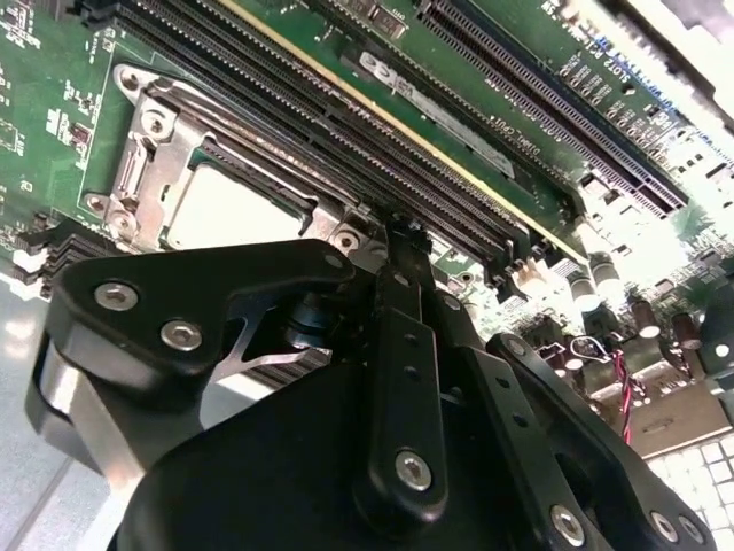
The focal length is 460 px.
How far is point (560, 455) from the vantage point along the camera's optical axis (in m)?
0.096

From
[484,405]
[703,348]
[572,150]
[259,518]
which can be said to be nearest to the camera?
[259,518]

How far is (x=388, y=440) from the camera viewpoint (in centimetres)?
6.6

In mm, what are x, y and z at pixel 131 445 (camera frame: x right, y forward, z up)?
(-33, 63, -24)

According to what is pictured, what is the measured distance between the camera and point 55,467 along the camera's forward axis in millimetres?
168

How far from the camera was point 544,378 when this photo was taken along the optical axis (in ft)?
0.361

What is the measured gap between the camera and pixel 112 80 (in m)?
0.135

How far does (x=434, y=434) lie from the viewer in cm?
7.1

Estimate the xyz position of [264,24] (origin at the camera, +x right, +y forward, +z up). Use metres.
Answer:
(-0.020, 0.087, 0.048)

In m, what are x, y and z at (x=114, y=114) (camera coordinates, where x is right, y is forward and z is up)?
(-0.080, 0.142, 0.050)

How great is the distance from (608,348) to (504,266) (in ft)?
0.156

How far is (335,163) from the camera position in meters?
0.138

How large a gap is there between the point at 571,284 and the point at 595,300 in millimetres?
11

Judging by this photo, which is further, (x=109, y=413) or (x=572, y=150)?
(x=572, y=150)

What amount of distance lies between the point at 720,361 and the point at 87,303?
0.605 ft

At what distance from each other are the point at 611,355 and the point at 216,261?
0.436 feet

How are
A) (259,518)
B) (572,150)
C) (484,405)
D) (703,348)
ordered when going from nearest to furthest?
1. (259,518)
2. (484,405)
3. (572,150)
4. (703,348)

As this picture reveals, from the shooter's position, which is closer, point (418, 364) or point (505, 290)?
point (418, 364)

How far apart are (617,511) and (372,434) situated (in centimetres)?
5.1

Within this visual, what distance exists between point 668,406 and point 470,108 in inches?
5.10

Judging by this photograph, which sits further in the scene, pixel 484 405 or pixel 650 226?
pixel 650 226

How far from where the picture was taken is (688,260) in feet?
0.477

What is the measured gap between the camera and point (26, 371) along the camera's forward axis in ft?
0.596
